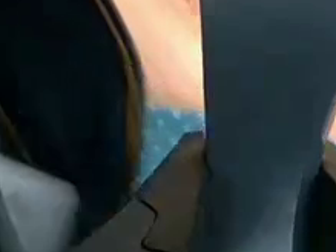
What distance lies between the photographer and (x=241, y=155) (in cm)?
8.1

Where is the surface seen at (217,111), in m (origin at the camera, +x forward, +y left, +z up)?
(0.078, -0.008, 0.002)

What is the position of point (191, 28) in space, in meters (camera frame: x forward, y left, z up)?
(0.222, -0.011, 0.044)

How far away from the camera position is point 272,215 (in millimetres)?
85

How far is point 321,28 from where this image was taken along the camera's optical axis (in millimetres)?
71

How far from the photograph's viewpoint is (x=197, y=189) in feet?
0.25

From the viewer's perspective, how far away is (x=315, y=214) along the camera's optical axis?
8.8 cm

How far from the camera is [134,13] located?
225mm

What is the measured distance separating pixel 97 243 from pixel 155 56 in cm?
16.7

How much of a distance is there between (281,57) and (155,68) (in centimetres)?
15.3

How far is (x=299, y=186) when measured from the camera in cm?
8.3

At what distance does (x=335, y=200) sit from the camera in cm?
7.7

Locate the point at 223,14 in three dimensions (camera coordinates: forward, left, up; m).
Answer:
(0.072, -0.008, 0.017)

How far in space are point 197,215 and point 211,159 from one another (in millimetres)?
18

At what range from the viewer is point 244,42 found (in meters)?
0.07
